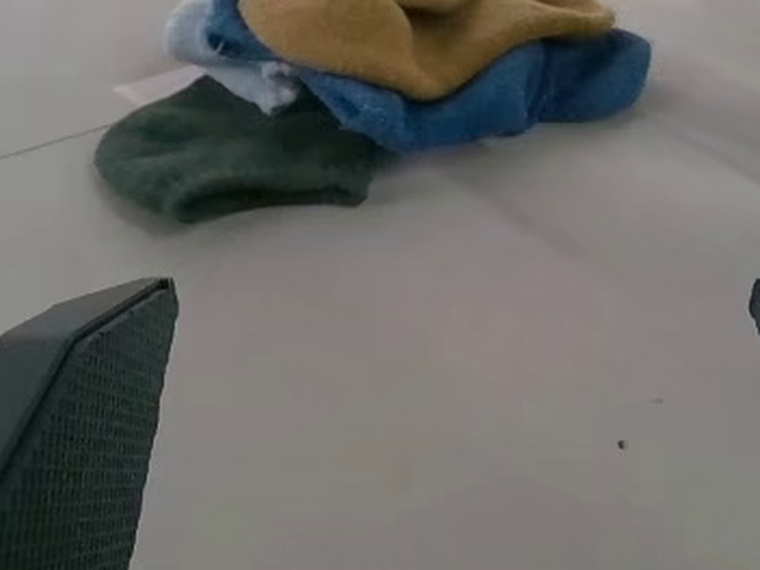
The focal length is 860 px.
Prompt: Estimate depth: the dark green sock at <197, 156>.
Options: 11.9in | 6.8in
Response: 11.9in

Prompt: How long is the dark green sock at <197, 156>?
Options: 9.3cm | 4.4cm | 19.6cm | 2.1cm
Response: 9.3cm

